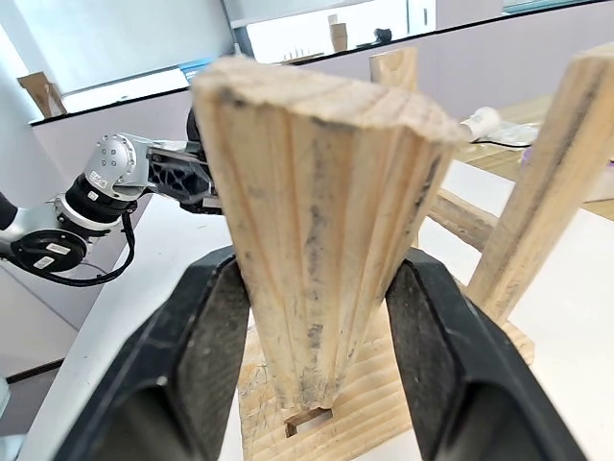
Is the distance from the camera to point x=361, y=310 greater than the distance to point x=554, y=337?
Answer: Nope
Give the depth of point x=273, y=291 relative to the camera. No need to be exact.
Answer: Looks like 3in.
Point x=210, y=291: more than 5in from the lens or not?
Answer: Nope
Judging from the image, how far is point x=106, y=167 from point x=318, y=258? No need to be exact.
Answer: The distance is about 13in.
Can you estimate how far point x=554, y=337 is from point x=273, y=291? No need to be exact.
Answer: Estimated: 12in.
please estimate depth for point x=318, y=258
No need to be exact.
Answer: The depth is 3in.
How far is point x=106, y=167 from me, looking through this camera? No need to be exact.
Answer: Point x=106, y=167 sits about 12in away.
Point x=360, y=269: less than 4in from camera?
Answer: Yep
